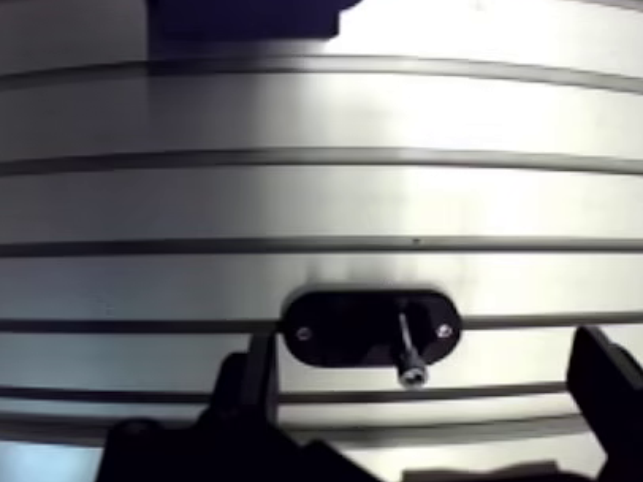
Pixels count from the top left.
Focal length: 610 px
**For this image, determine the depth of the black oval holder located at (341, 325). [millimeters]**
about 346 millimeters

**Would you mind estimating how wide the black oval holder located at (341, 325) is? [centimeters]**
about 4.6 centimeters

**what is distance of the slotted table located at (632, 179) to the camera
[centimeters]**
about 33.1 centimeters

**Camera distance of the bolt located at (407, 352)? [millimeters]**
about 320 millimeters

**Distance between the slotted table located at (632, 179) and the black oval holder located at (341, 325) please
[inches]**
about 7.8 inches

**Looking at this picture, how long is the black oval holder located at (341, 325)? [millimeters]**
about 106 millimeters

